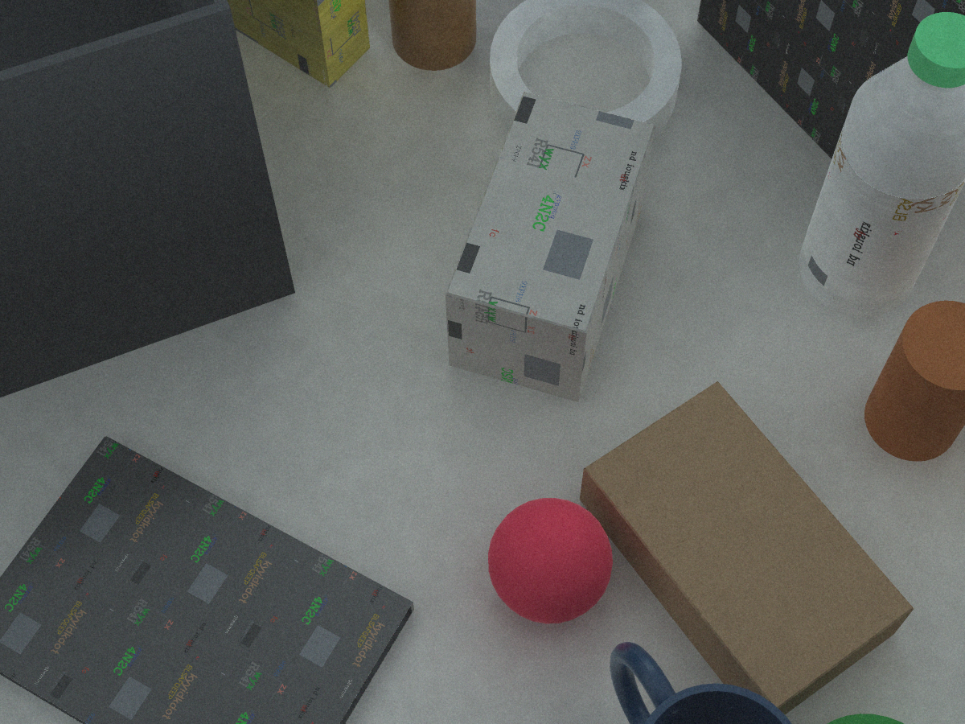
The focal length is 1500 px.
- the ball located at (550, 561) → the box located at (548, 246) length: 15.1 cm.
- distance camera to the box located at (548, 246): 70.7 cm.
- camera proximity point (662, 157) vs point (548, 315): Point (548, 315).
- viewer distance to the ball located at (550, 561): 65.3 cm.
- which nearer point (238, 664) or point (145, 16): Point (238, 664).
